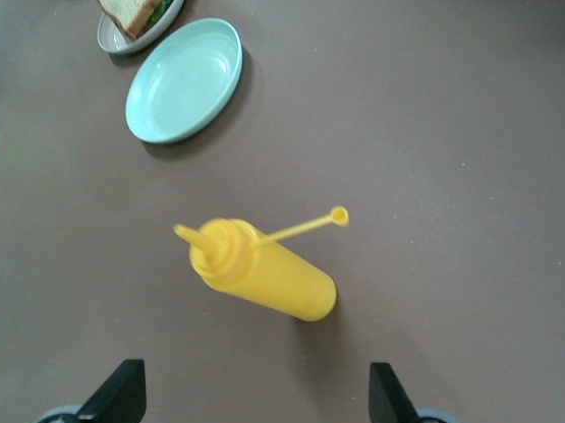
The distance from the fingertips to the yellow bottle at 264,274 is 9.4 cm.
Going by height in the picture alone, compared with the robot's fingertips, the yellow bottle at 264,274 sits higher.
